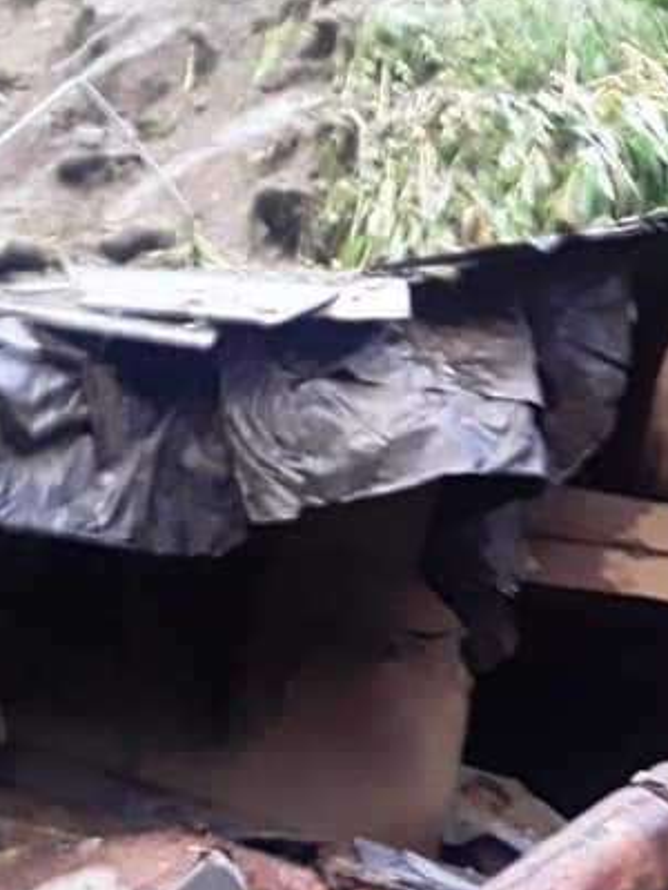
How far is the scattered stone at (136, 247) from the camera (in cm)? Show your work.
Endpoints: (97, 252), (175, 234)
Physical size ≈ 39.6 cm
Apparent size = √((175 - 97)² + (252 - 234)²) = 80 px
Focal length ≈ 2160 px
Distance = focal length × physical size / apparent size = 2160 × 39.6 / 80 = 1069.2 cm
